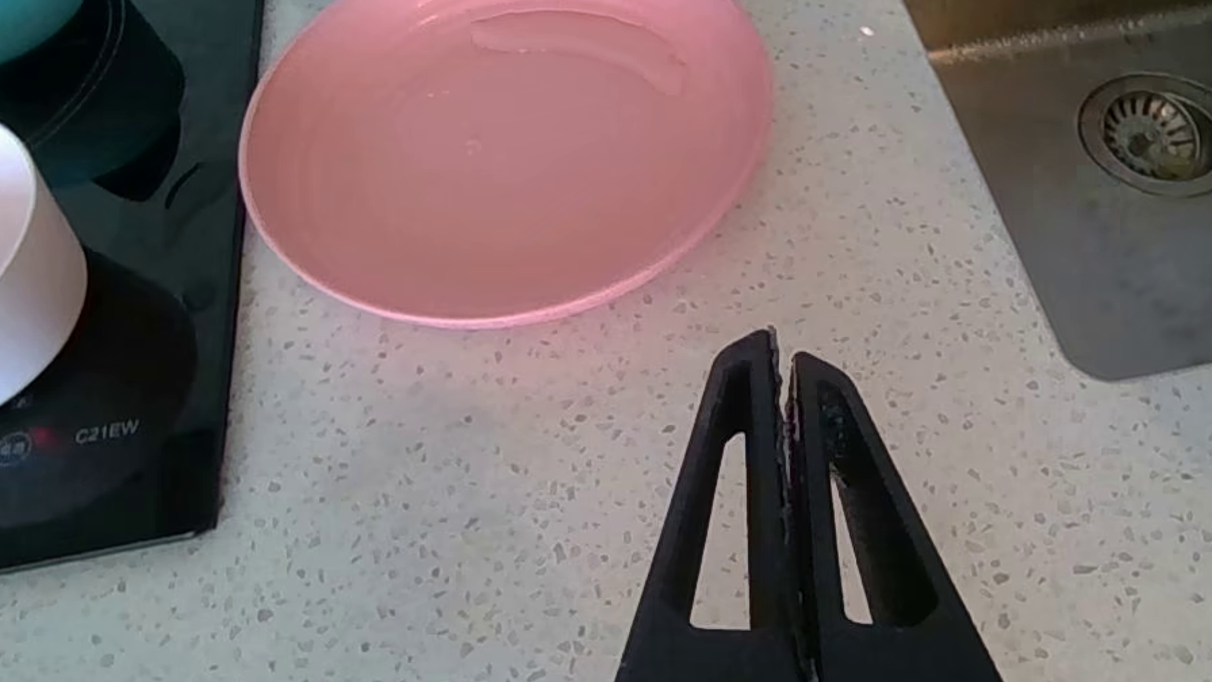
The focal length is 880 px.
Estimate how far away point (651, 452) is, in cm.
29.0
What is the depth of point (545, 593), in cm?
27.2
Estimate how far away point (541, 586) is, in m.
0.27
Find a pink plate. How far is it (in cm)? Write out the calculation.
Pixel: (505, 129)
Edge pixels: (242, 184), (771, 78)
Apparent size = sqrt((771 - 242)**2 + (184 - 78)**2) = 540 px
Physical size ~ 20.2 cm
Distance = focal length * physical size / apparent size = 880 * 20.2 / 540 = 32.9 cm
